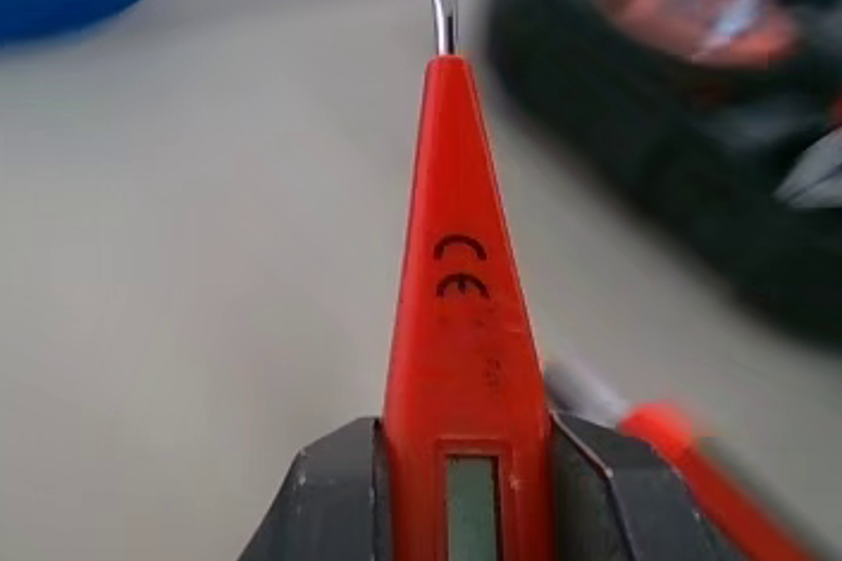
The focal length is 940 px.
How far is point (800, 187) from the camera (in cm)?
18.9
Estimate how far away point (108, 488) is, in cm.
15.0
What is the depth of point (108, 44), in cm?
23.8
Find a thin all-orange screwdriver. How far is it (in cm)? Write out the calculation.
Location: (454, 387)
Opposite edges: (390, 466), (548, 462)
Size in pixels = √((548 − 390)² + (466 − 462)²) = 158 px
Real size ≈ 1.5 cm
Distance = focal length × real size / size in pixels = 940 × 1.5 / 158 = 8.9 cm
